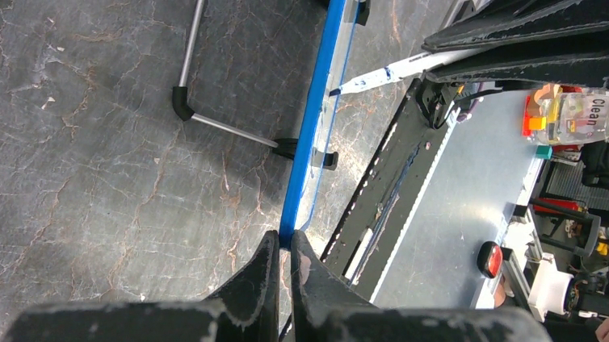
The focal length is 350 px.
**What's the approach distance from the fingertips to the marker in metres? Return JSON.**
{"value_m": 0.087}

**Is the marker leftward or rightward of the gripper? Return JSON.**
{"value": "right"}

